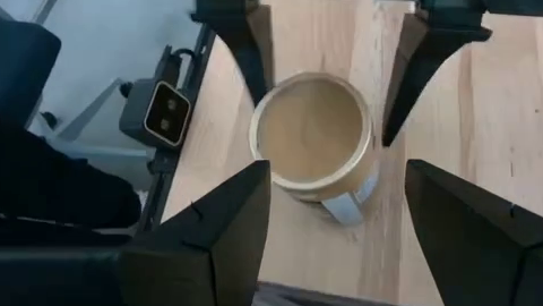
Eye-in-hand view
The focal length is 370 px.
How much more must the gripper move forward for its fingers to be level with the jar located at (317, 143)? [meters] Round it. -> I'd say 0.06m.
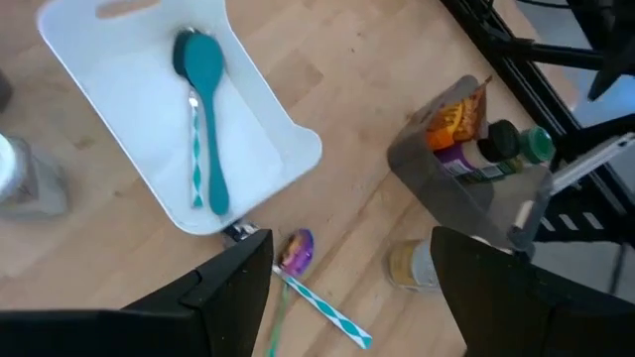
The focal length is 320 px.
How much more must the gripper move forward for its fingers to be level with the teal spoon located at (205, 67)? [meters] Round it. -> I'd say 0.24m.
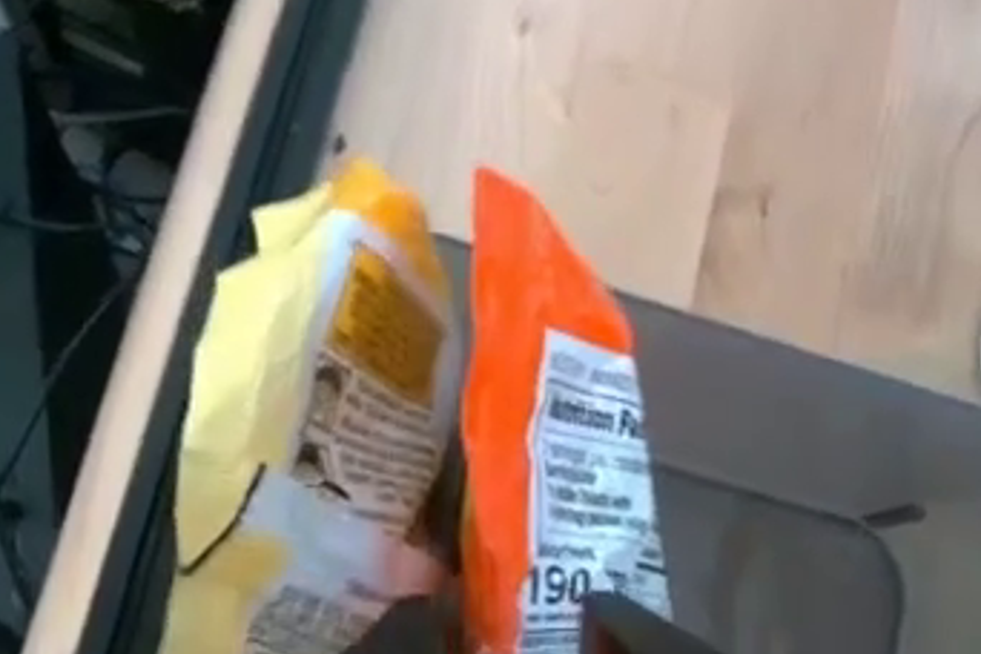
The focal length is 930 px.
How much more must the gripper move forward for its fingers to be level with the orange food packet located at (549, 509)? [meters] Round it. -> I'd say 0.02m.
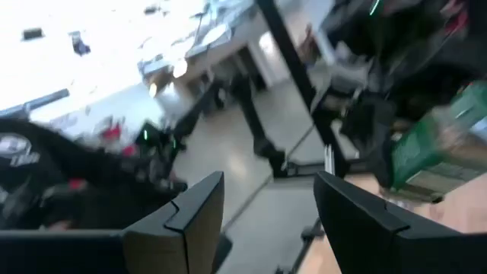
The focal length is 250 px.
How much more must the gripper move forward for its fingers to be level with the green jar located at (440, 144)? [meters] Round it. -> I'd say 0.06m.
